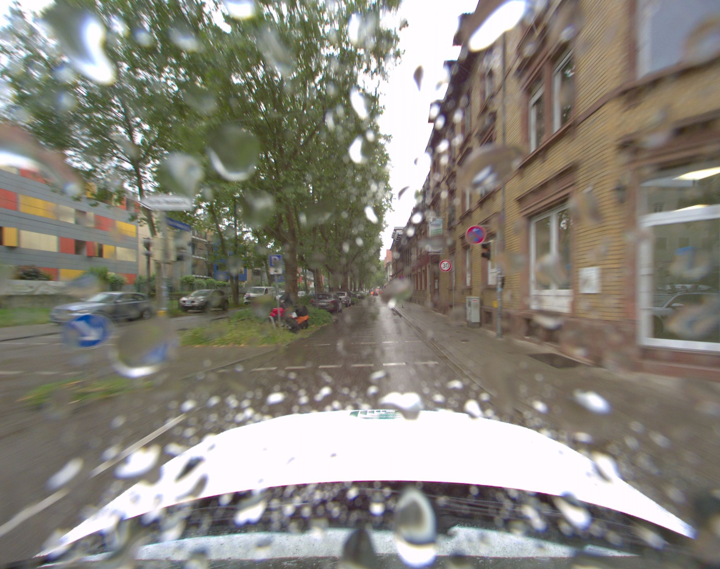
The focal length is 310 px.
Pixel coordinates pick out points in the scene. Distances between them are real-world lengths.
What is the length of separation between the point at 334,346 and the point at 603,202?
7238 mm

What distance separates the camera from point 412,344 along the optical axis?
922 centimetres

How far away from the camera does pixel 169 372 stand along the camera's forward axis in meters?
6.07

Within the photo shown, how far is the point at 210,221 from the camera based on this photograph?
27.2 feet

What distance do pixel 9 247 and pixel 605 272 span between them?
119ft

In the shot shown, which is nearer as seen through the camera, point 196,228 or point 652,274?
point 652,274

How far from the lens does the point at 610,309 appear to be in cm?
541

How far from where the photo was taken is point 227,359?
26.1 ft

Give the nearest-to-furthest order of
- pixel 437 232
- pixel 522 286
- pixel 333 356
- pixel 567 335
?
pixel 567 335, pixel 333 356, pixel 522 286, pixel 437 232

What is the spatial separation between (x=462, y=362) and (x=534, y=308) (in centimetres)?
305

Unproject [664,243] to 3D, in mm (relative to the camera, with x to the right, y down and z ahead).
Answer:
(5251, -689, 5135)

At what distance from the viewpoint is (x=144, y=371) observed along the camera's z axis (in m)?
5.90

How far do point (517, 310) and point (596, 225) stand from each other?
358 centimetres

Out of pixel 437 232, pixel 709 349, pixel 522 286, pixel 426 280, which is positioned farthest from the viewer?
pixel 426 280

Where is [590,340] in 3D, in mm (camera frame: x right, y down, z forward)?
(4384, 1043, 5663)

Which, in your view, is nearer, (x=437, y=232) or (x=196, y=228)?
(x=196, y=228)

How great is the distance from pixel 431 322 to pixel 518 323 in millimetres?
6538

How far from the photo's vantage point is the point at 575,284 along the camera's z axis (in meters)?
6.26

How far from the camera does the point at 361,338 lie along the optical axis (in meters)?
10.6

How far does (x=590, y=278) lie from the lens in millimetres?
5831

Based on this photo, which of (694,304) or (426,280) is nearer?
(694,304)

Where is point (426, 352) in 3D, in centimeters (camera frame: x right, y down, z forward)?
(177, 176, 800)

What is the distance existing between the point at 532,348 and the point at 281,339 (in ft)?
24.2
